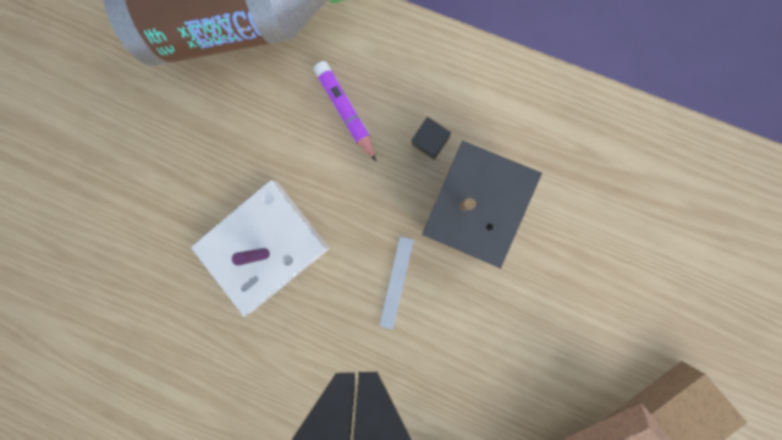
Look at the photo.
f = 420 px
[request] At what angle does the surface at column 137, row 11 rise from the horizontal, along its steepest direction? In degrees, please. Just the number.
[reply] 24
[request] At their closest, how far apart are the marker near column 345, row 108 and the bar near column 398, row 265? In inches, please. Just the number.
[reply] 2.4
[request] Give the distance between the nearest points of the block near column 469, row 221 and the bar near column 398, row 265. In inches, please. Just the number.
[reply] 0.4
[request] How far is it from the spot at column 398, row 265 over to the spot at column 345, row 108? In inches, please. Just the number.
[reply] 5.0
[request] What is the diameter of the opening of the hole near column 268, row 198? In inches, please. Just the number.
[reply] 0.4
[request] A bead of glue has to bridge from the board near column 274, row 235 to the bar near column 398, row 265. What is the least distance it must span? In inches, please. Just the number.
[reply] 2.0
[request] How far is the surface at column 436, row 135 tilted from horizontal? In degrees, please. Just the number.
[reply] 0
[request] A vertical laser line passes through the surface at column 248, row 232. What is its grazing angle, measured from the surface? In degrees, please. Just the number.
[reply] 90
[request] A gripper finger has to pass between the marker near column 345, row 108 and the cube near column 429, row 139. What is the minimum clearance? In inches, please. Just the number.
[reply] 1.1
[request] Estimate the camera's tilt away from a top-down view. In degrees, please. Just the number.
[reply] 5
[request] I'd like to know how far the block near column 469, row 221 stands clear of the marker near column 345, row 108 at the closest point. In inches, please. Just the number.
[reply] 2.1
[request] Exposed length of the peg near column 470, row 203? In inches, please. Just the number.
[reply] 1.4
